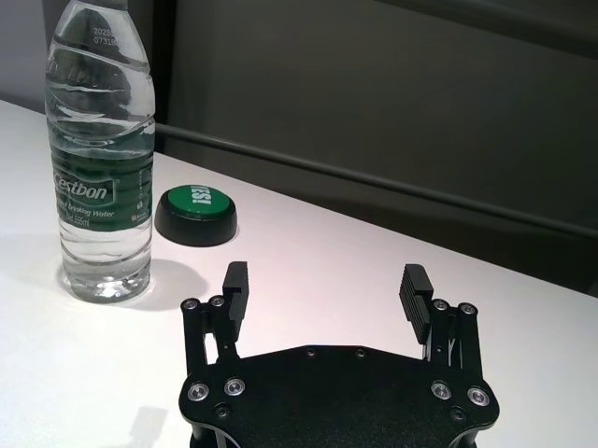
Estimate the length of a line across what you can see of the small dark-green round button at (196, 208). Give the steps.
Real span ≈ 6.7 cm
Endpoints: (196, 185), (196, 245)
Span in pixels = 245 - 185 = 60 px
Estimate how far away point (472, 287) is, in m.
0.436
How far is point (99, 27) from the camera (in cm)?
19.5
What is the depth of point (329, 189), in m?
1.060
